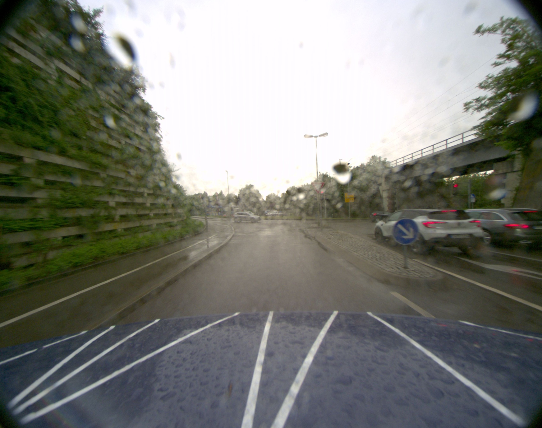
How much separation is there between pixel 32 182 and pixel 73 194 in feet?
3.35

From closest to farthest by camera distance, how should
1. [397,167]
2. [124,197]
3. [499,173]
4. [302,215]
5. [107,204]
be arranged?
[107,204] → [124,197] → [499,173] → [397,167] → [302,215]

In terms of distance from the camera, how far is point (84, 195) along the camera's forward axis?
671cm

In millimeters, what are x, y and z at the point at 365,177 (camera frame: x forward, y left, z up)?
(39822, -19624, 8020)

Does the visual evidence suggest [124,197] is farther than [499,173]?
No

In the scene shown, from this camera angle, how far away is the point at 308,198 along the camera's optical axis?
46430mm

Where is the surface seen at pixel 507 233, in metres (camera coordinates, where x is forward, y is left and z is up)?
(6.54, -8.09, -0.59)

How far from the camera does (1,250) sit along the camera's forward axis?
393 centimetres

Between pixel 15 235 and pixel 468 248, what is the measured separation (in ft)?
39.4

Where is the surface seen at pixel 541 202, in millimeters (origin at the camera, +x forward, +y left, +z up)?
(9575, -13577, 669)

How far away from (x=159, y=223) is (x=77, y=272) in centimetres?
600

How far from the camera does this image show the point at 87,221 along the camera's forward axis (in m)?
6.88

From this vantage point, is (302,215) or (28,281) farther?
(302,215)

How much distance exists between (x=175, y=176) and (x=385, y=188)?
35.7 m

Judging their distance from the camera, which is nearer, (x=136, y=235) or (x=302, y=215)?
(x=136, y=235)

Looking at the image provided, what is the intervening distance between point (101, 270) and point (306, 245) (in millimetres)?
7807

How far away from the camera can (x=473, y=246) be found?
5512mm

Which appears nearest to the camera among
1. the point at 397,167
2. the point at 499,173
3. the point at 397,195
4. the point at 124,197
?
the point at 124,197

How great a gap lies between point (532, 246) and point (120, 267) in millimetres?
13282

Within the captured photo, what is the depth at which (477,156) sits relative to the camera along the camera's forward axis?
1986 centimetres

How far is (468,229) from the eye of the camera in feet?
18.5

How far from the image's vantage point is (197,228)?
14.8m

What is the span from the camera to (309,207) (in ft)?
133
